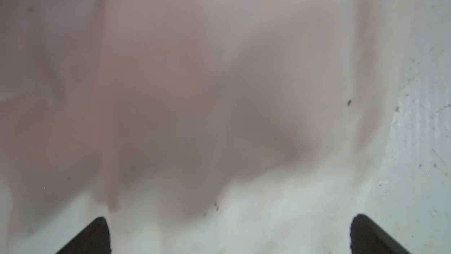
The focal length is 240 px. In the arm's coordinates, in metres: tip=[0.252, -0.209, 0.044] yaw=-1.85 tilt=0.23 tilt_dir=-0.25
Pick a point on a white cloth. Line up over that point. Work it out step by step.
White cloth: pixel (187, 23)
Where the gripper would land: (224, 181)
Offset right in the picture ~ -0.016 m
Offset up in the picture ~ 0.075 m
Picture right, in the arm's axes = (cos(yaw), sin(yaw)) = (cos(-1.85), sin(-1.85)) = (-0.276, -0.961)
Picture up, in the arm's axes = (-sin(yaw), cos(yaw)) = (0.961, -0.276)
Move = offset right * picture right + offset up * picture up = -0.016 * (-0.276, -0.961) + 0.075 * (0.961, -0.276) = (0.076, -0.005) m
Target = tip + move = (0.252, -0.209) + (0.076, -0.005) = (0.328, -0.214) m
Length of the move = sqrt(0.076**2 + (-0.005)**2) = 0.076 m
Lined up already (within 0.02 m)? 0.076 >= 0.02, so no
